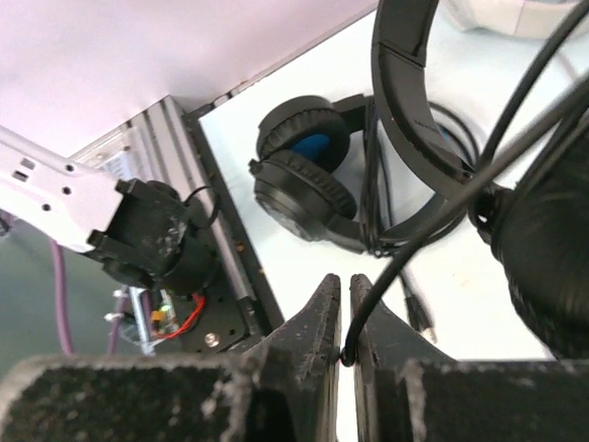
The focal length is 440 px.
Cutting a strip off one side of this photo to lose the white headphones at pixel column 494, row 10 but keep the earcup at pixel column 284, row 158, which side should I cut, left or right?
right
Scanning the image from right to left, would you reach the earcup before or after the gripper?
after
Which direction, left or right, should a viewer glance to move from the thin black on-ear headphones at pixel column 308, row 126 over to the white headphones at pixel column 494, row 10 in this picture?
right
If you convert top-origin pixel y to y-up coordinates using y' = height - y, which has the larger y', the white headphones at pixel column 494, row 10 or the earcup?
the white headphones
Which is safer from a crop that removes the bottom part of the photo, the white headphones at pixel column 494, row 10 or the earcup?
the white headphones
